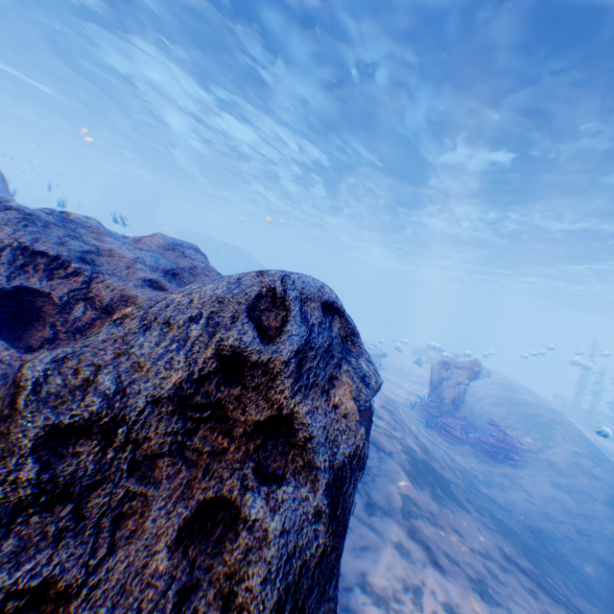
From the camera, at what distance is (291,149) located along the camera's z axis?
21188mm

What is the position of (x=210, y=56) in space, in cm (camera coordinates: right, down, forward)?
(-446, -1159, 1419)

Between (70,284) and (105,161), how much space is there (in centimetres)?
5146

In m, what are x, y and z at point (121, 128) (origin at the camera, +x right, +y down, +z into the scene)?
(-16.47, -15.87, 27.23)

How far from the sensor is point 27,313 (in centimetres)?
244

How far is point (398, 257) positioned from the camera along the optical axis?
46656mm

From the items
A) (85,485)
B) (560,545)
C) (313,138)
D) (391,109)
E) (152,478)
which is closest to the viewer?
(85,485)

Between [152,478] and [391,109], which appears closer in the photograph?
[152,478]

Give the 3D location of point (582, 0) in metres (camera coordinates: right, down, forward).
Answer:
(7.01, -7.79, 7.80)

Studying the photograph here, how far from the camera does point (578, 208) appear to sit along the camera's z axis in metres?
17.6

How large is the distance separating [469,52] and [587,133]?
20.2ft

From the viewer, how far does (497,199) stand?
19.4m

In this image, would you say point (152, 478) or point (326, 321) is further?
point (326, 321)

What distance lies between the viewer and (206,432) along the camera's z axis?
1.44 metres

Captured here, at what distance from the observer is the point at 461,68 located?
10828 mm

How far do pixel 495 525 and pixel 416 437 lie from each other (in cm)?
206

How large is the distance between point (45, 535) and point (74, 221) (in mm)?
3171

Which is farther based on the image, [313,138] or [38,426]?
[313,138]

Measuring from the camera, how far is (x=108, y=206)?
43.1 m

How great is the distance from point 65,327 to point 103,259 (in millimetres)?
740

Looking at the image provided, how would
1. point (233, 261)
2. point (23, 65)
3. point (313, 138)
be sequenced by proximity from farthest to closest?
point (233, 261) → point (23, 65) → point (313, 138)

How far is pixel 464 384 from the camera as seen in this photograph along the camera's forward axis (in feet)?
40.1

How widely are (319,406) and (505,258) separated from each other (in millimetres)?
36032
